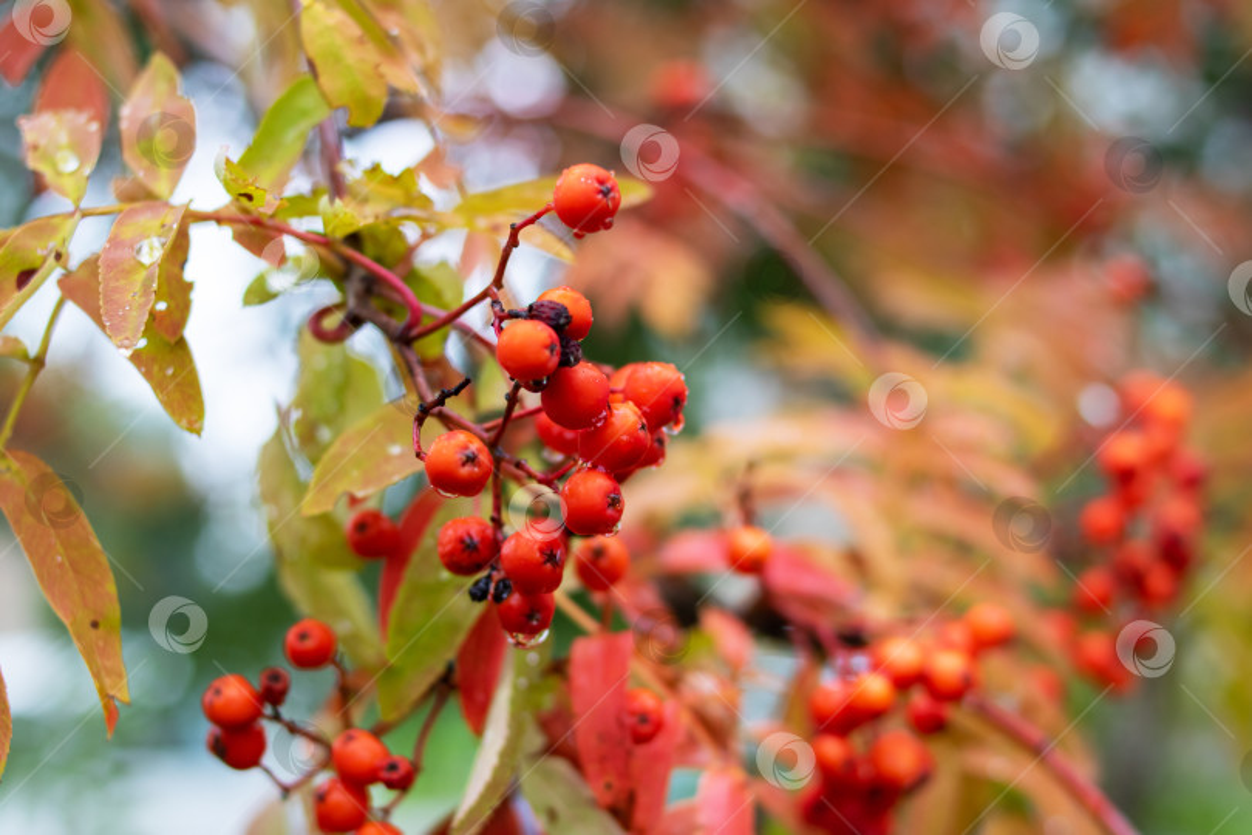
How far into the scene is the green leaf at (311, 560), counting from the camera? A rough figure will do. Answer in a sentence.
The image puts the green leaf at (311, 560) at a depth of 19 centimetres.
Tell me the distance between the camera and the red leaf at (602, 715). A rough figure will do. Answer in a sentence.
The image puts the red leaf at (602, 715) at a depth of 18 centimetres.
If you measured straight from the red leaf at (602, 715) to the green leaf at (311, 560) with a ruler, what would you get? A rough figure will do. Answer in a sentence.
Measured point to point, the red leaf at (602, 715) and the green leaf at (311, 560) are 5 centimetres apart.
